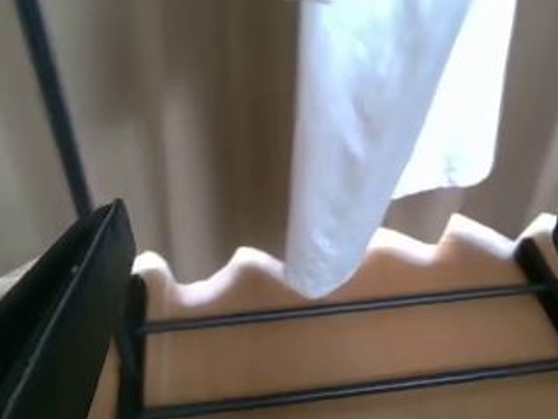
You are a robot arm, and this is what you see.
Quick one: depth of the point at (460, 257)?
A: 1.717 metres
B: 2.583 metres
C: 0.758 metres
D: 1.141 metres
Answer: D
Which sits further from the lens, the point at (400, 83) or the point at (483, 411)?
A: the point at (483, 411)
B: the point at (400, 83)
Answer: A
Find the distance between the point at (527, 280) and the camera.
A: 1.088 metres
B: 0.253 metres
C: 0.525 metres
Answer: A
Can you tell how far the point at (310, 308) is from the camera?
A: 1.765 metres
B: 1.041 metres
C: 0.362 metres
D: 0.613 metres
Answer: B
How far does the point at (74, 27) lie from the point of view of this shot?
A: 0.516 metres
B: 0.757 metres
C: 1.109 metres
Answer: B
From where this photo was taken, how far away is the point at (500, 377)?
A: 1.904 metres
B: 0.922 metres
Answer: B
